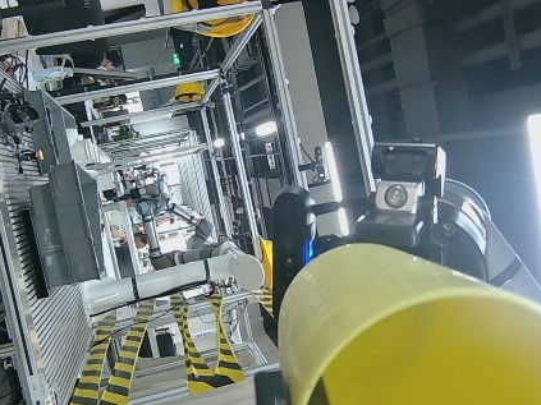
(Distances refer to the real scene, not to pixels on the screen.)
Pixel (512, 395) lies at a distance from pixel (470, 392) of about 17 mm.
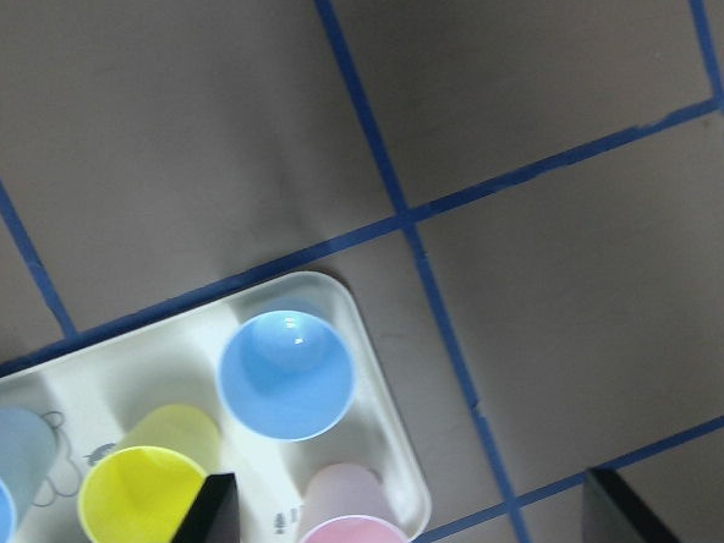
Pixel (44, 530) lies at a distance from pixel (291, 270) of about 254 mm.
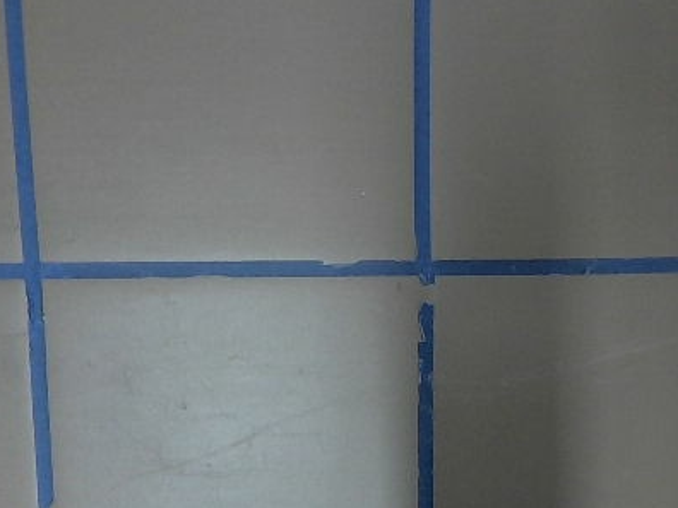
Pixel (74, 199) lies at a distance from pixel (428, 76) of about 225 mm.
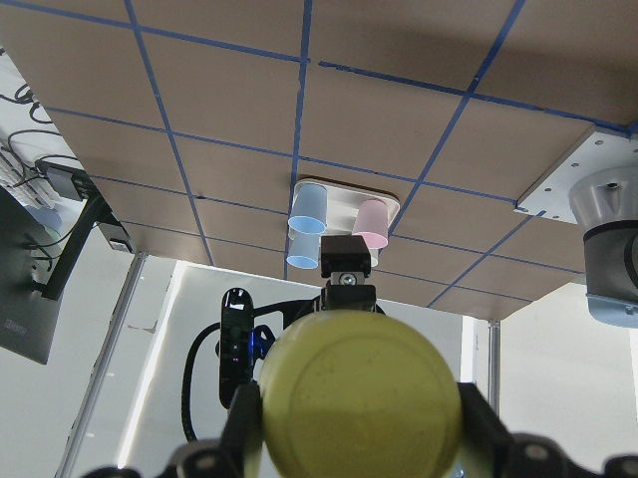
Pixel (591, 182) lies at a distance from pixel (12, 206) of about 1219 mm.
